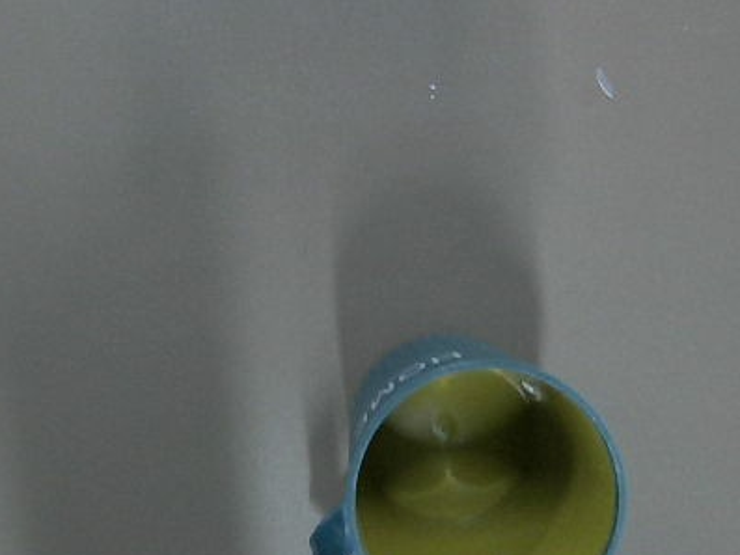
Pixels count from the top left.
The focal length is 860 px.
> From the camera, how far is pixel x=150, y=472?
[A] 21.3 inches
[B] 14.1 inches
[C] 32.2 inches
[D] 9.3 inches
[B]
> Pixel x=312, y=310 closer than 30 inches to the lens?
[A] No
[B] Yes
[B]
> Pixel x=312, y=310 is how far from pixel x=703, y=460?
[A] 6.8 inches
[B] 10.9 inches
[C] 17.5 inches
[A]
> What's the distance to pixel x=204, y=343 from the camera position?
[A] 14.0 inches
[B] 22.9 inches
[A]
